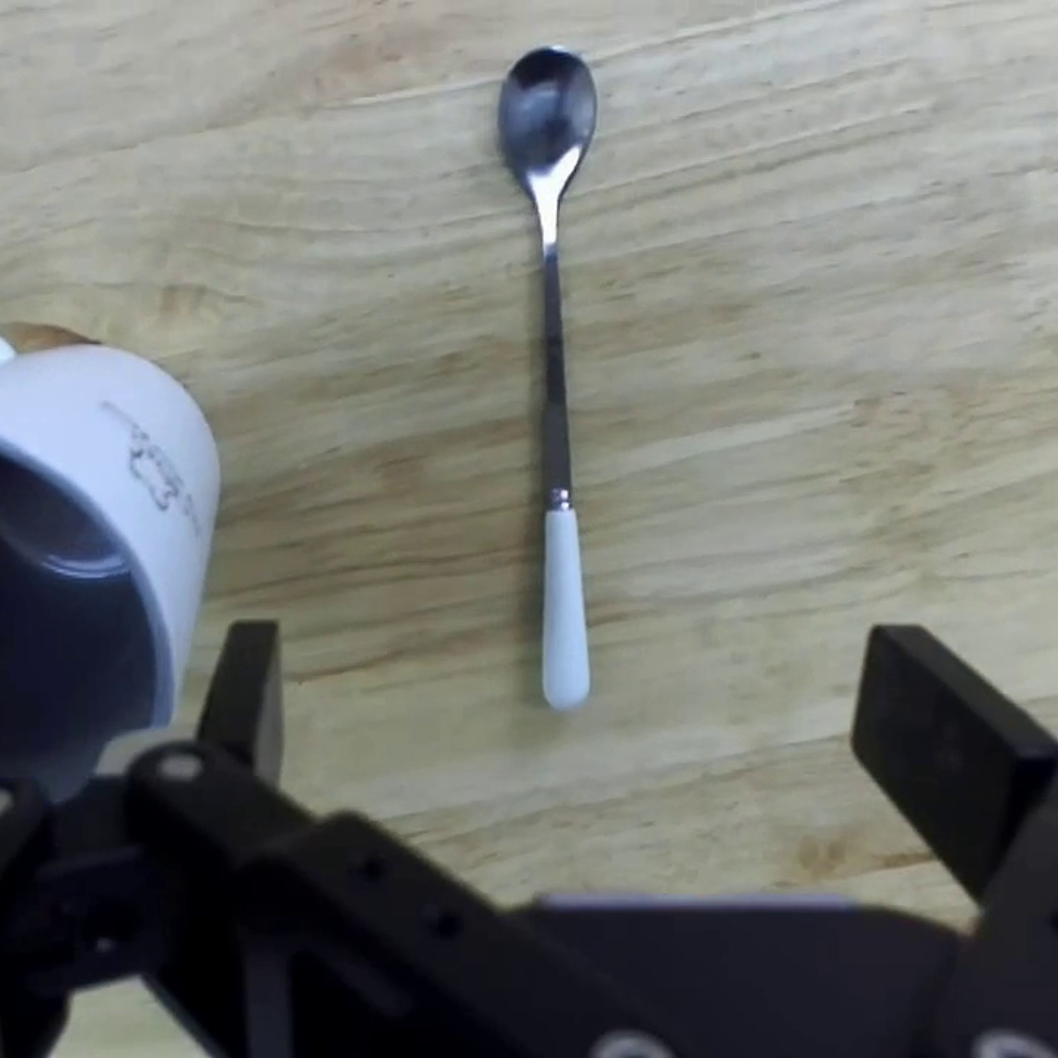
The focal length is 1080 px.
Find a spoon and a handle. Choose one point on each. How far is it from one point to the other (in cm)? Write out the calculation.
Spoon: pixel (548, 93), depth ≈ 25.7 cm
Handle: pixel (567, 641), depth ≈ 30.6 cm
Difference in the image plane ≈ 13.6 cm
Depth difference = 30.6 - 25.7 = 4.9 cm
Straight-line distance = sqrt(difference in the image plane^2 + depth difference^2) = sqrt(13.6^2 + 4.9^2) = 14.5 cm
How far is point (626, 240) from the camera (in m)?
0.279
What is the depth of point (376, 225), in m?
0.277
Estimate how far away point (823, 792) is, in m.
0.331
